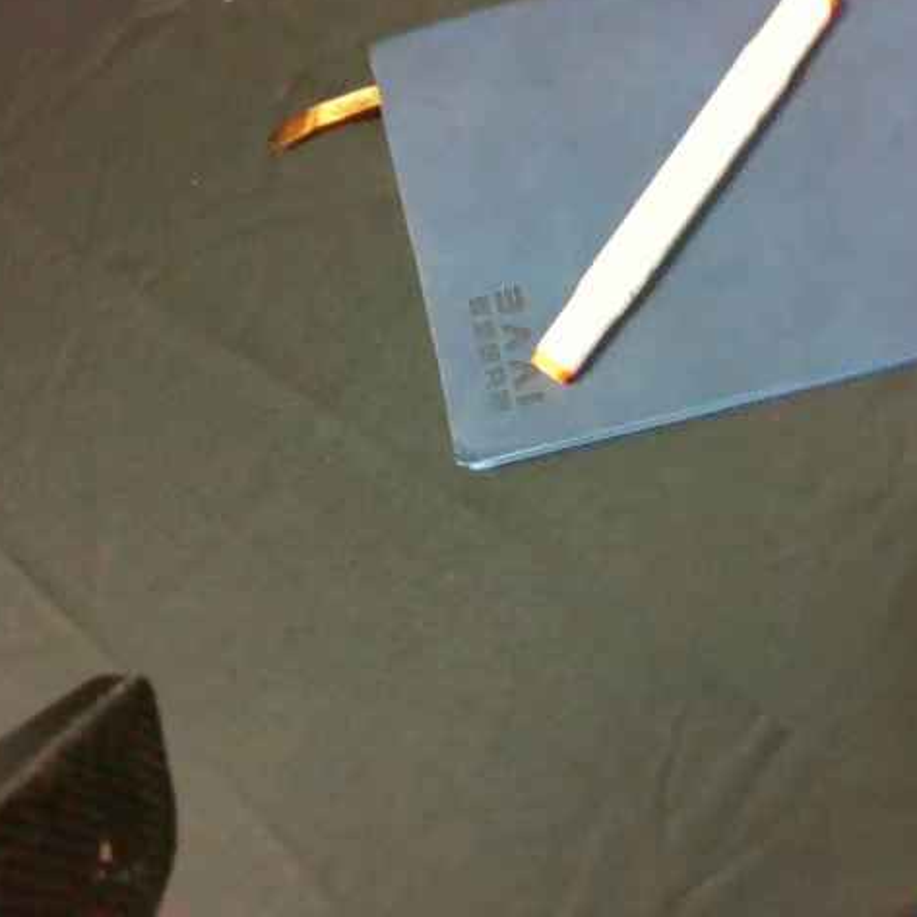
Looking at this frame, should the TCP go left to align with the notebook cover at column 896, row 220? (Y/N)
N
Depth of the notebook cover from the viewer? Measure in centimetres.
38.7
